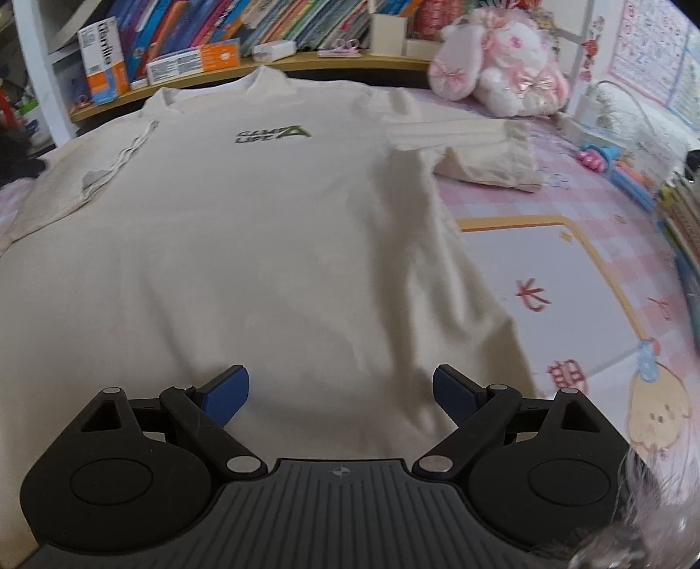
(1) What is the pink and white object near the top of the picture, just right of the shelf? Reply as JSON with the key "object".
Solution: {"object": "plush toy"}
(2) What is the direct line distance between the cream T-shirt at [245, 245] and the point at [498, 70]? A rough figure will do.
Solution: About 41 centimeters.
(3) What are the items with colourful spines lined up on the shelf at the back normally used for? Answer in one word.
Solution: Reading
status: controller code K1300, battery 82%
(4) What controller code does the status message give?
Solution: K1300
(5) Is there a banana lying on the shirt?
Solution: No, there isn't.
